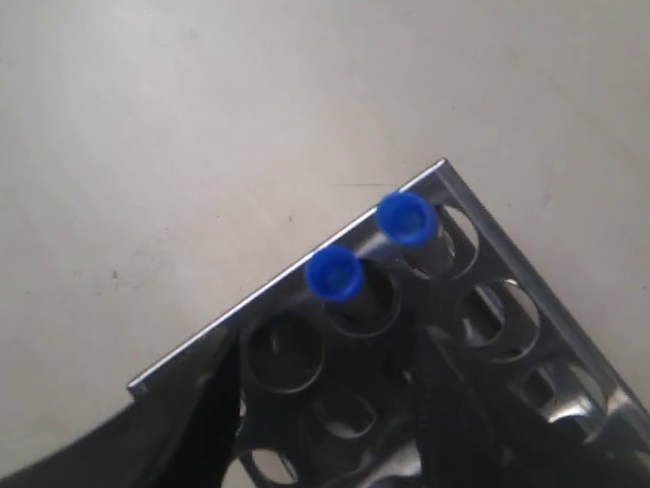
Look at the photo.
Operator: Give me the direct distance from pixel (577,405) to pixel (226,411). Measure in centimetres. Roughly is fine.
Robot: They're about 9 cm apart.
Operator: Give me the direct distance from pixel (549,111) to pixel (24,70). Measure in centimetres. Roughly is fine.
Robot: They're about 25 cm apart.
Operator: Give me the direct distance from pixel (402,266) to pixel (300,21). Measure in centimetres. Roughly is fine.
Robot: They're about 15 cm apart.
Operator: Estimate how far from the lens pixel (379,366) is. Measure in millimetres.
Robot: Roughly 144 mm.
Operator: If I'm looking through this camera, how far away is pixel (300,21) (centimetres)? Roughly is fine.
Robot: Maybe 25 cm.
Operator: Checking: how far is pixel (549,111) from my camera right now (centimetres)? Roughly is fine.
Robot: Looks like 23 cm.
